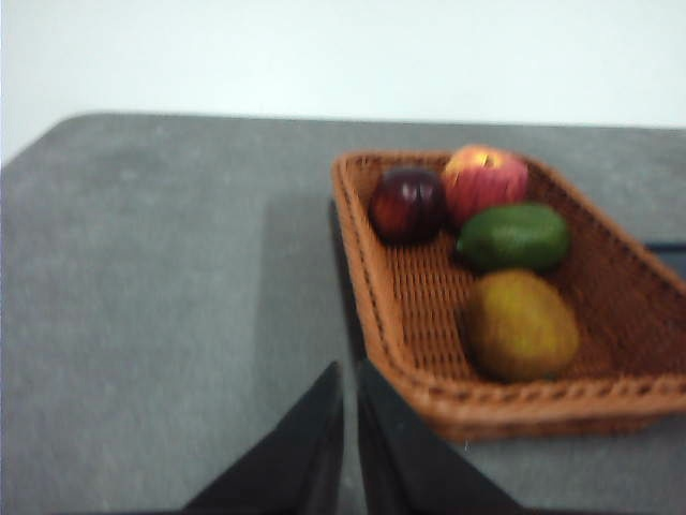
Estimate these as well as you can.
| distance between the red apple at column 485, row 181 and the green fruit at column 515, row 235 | 0.058 m |
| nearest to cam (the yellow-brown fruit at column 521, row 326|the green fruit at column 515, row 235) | the yellow-brown fruit |
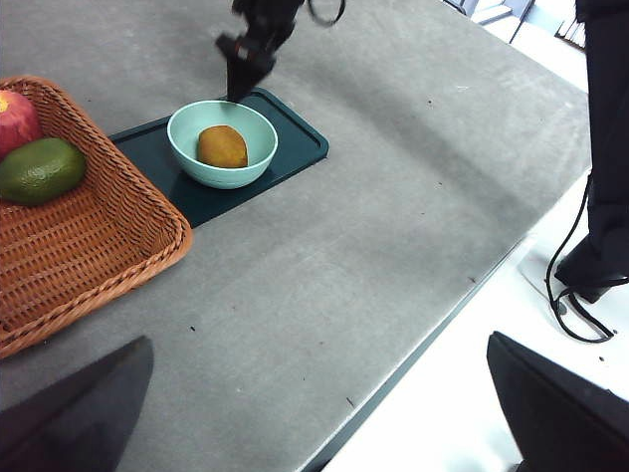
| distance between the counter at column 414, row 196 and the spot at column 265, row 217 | 0.208 m |
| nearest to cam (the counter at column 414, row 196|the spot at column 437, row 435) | the spot at column 437, row 435 |
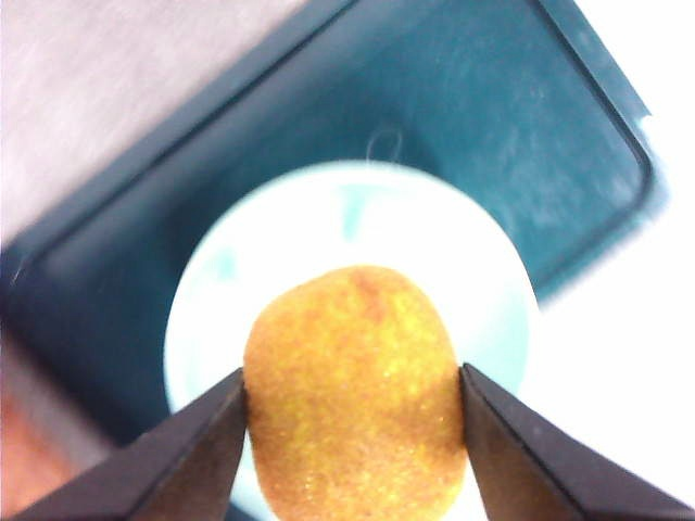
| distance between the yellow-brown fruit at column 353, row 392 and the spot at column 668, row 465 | 0.205 m |
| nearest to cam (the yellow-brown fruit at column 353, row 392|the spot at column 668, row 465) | the yellow-brown fruit at column 353, row 392 |
